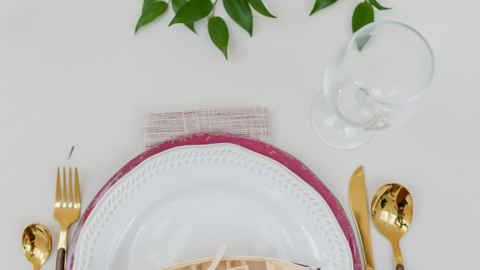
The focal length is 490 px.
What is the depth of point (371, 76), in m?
0.55
